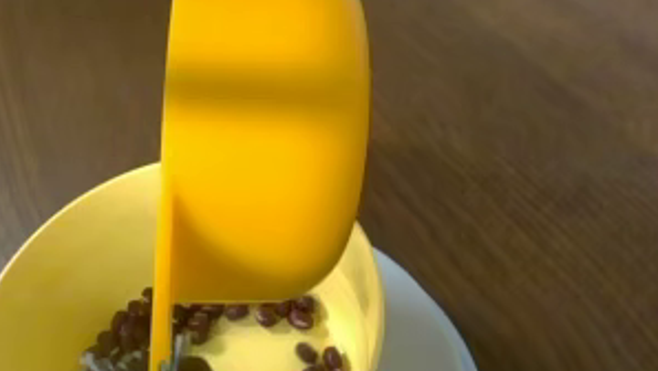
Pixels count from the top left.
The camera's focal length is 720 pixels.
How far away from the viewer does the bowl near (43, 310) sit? 22.3 centimetres or so.
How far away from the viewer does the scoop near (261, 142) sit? 9.8 centimetres or so.
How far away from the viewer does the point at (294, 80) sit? 10.0 centimetres or so.
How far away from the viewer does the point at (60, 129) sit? 38.8 centimetres or so.
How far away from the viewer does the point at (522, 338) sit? 27.1 centimetres or so.
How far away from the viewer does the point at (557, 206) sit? 30.6 centimetres or so.
